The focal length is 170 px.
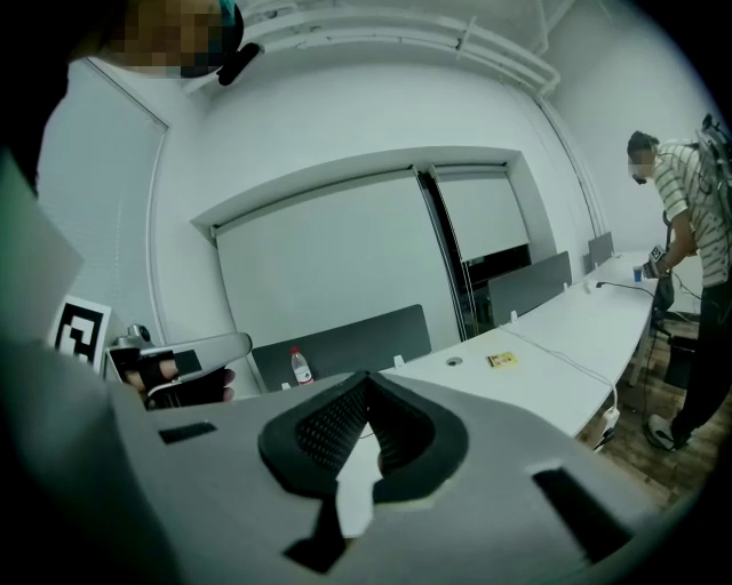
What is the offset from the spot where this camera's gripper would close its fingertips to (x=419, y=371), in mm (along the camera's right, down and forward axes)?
(210, 277, 517)

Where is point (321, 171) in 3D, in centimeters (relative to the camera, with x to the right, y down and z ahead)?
(-23.1, -58.9, 75.9)

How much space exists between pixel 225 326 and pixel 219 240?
1.695 feet

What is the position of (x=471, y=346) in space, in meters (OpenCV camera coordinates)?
(0.454, 0.256, 0.664)

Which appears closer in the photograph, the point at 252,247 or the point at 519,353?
the point at 519,353

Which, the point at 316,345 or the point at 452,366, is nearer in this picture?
the point at 452,366

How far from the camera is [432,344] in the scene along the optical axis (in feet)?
2.91

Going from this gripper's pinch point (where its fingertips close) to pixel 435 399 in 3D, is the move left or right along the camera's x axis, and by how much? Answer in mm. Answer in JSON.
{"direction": "right", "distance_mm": 39}

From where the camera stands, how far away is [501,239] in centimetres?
95.1

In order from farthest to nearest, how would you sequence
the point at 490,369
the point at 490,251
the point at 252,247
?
the point at 490,251 > the point at 252,247 > the point at 490,369

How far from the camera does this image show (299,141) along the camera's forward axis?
0.70 metres

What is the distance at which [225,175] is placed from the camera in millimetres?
686

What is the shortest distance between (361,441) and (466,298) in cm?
89.0

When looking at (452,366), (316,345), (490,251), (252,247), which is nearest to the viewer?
(452,366)

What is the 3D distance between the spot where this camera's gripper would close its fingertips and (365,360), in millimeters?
641

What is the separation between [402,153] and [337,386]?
1.03 m

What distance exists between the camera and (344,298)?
0.87 metres

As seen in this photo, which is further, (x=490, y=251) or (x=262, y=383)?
(x=490, y=251)

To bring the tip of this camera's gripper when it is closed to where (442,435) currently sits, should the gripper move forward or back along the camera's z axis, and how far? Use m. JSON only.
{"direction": "back", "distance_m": 0.061}

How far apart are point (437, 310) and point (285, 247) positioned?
881 millimetres

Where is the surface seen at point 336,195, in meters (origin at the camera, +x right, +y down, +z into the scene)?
(-0.167, -0.501, 0.860)

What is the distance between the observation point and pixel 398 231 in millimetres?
873

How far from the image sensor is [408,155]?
0.78 meters

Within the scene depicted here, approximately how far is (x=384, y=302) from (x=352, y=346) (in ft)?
0.96

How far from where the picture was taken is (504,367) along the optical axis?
1.507 feet

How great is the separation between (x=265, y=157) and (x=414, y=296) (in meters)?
1.08

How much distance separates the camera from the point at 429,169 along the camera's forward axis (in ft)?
3.00
